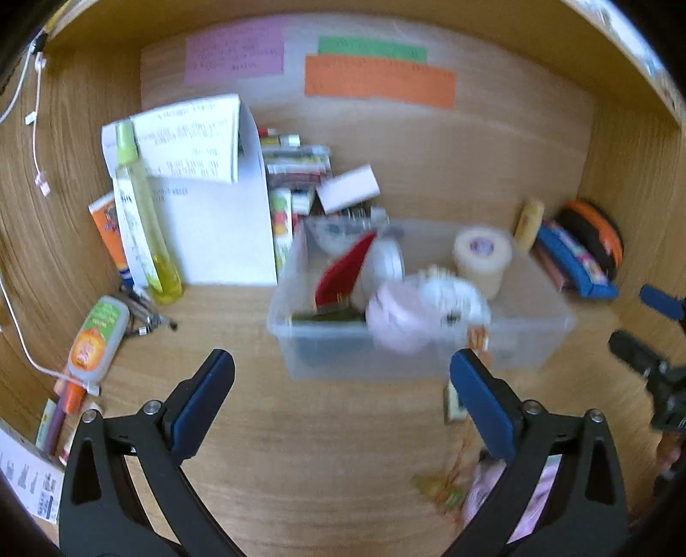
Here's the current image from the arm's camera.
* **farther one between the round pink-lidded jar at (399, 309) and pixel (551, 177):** pixel (551, 177)
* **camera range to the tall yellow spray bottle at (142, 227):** 0.21 m
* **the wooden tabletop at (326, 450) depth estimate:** 0.16 m
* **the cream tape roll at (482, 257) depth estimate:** 0.25 m
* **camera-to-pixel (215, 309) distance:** 0.27 m
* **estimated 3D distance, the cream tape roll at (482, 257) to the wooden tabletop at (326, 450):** 0.23 m
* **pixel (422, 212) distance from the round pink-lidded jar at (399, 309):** 0.25 m
